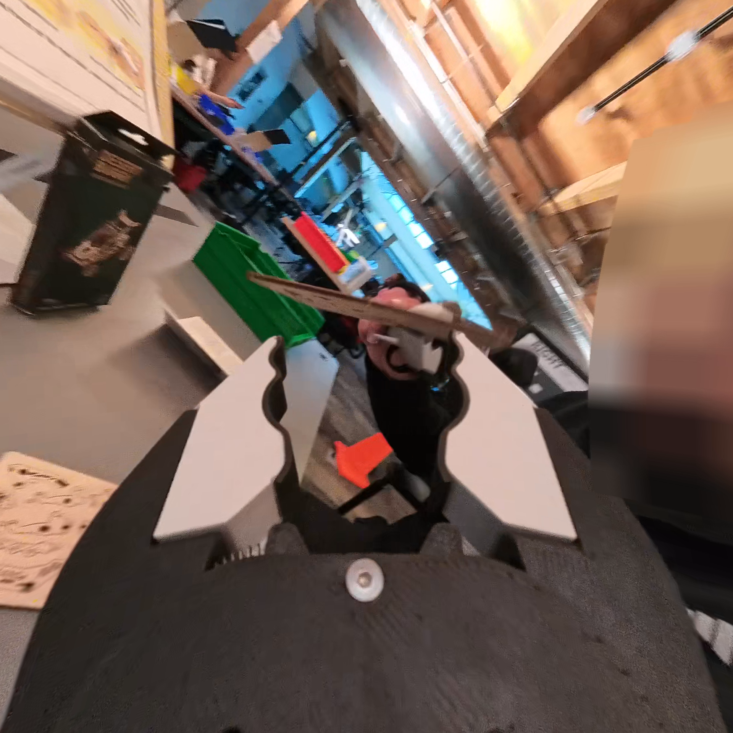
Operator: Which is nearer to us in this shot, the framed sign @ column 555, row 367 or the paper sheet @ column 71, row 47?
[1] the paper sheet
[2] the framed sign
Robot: [1]
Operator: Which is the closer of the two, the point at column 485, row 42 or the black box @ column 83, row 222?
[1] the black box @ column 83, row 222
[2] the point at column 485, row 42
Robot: [1]
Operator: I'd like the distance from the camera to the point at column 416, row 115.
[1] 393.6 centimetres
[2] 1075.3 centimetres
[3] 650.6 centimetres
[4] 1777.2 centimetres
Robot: [1]
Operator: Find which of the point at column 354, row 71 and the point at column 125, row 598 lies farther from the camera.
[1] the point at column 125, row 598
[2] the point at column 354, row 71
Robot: [2]
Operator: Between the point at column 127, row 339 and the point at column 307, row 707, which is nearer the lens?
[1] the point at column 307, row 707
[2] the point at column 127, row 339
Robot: [1]
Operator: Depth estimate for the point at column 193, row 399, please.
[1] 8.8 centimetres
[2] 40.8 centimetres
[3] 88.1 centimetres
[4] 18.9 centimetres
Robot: [2]
